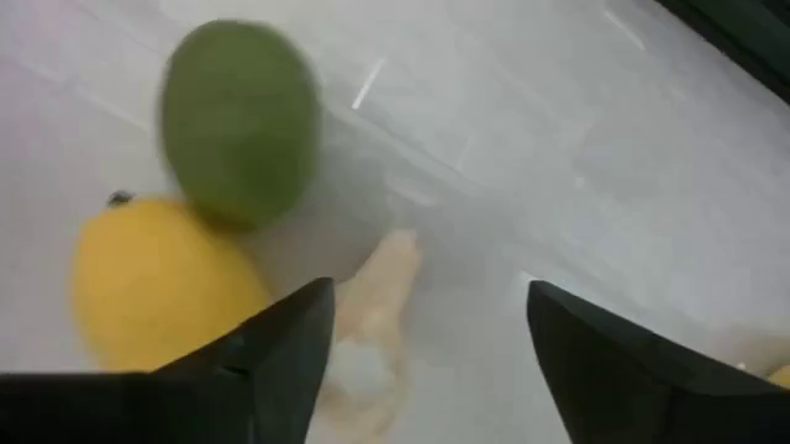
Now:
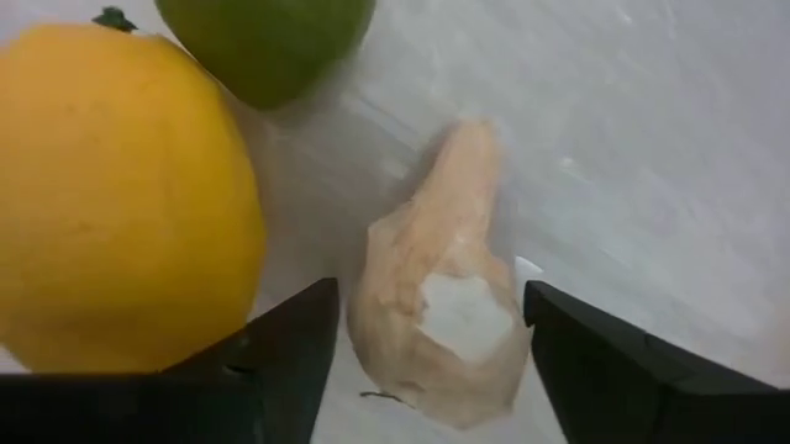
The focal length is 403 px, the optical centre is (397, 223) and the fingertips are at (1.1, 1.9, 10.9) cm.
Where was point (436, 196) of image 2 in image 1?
[360, 285]
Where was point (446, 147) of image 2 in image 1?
[374, 252]
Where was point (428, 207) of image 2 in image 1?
[355, 292]
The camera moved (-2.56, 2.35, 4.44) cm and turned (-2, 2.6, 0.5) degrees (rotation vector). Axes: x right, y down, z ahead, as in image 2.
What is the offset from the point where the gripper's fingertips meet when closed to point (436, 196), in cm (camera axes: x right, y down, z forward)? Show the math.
In image 1: (360, 285)
Lens distortion: small
With the camera's turn undone = (360, 285) rotated by (2, -2.6, -0.5) degrees = (342, 271)
Parallax in x = 342 - 436 = -94 px
Pixels from centre = 342 - 397 = -55 px
Depth = (focal length · move right - pixels from centre · move ahead) / parallax = (403 · (-2.56) - (-55) · 4.44) / (-94) = (-1031.68 - (-244.2)) / (-94) = -787.48 / (-94) = 8.4 cm
Right of the camera = (x - centre x) · depth / focal length = (436 - 397) · 8.4 / 403 = 0.8 cm
Down from the camera = (y - centre y) · depth / focal length = (196 - 223) · 8.4 / 403 = -0.6 cm
Offset = (right, down, depth) - fingertips = (0.8, -0.6, 8.4) - (1.1, 1.9, 10.9) = (-0.3, -2.5, -2.5) cm
Between the fingers? no
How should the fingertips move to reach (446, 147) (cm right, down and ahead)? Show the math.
In image 1: (374, 252)
Lens distortion: small
With the camera's turn undone = (374, 252) rotated by (2, -2.6, -0.5) degrees = (356, 238)
Parallax in y = 238 - 147 = 91 px
Pixels from centre = 238 - 223 = 15 px
Depth = (focal length · move down - pixels from centre · move ahead) / parallax = (403 · 2.35 - 15 · 4.44) / 91 = (947.05 - 66.6) / 91 = 880.45 / 91 = 9.7 cm
Right of the camera = (x - centre x) · depth / focal length = (446 - 397) · 9.7 / 403 = 1.2 cm
Down from the camera = (y - centre y) · depth / focal length = (147 - 223) · 9.7 / 403 = -1.8 cm
Offset = (right, down, depth) - fingertips = (1.2, -1.8, 9.7) - (1.1, 1.9, 10.9) = (0.1, -3.7, -1.2) cm
Between the fingers? no
